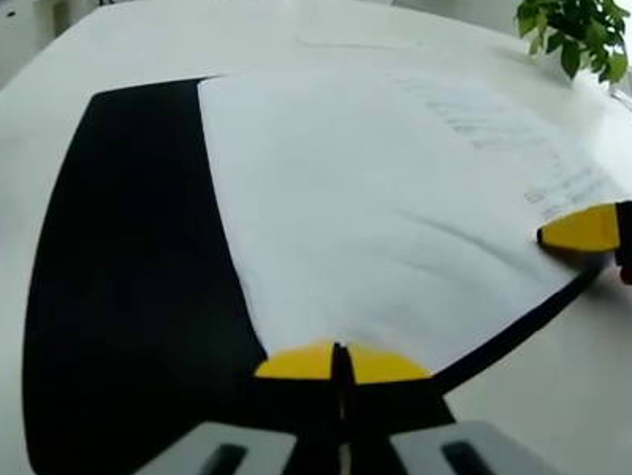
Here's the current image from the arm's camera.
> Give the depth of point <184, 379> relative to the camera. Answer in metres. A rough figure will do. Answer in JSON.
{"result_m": 0.11}
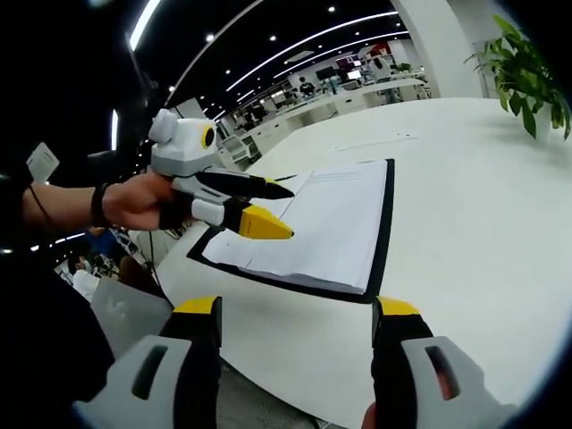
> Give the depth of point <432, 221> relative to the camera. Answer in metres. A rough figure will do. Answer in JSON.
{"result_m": 0.20}
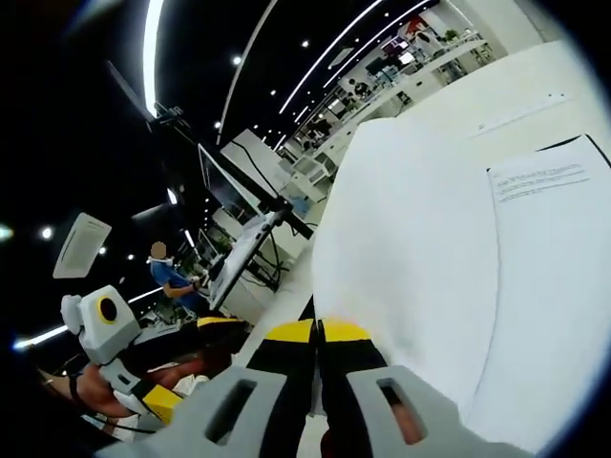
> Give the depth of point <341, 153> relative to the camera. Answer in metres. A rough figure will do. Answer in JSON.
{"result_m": 2.64}
